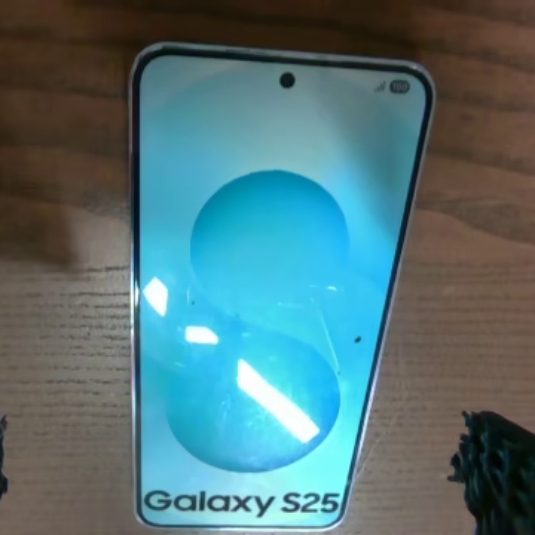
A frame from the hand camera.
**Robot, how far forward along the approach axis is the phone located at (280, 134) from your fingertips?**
About 4.3 centimeters, forward only.

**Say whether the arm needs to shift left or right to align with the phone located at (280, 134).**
Right for the phone located at (280, 134).

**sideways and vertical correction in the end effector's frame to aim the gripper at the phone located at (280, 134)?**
It's 1.3 centimeters right and 5.1 centimeters up.

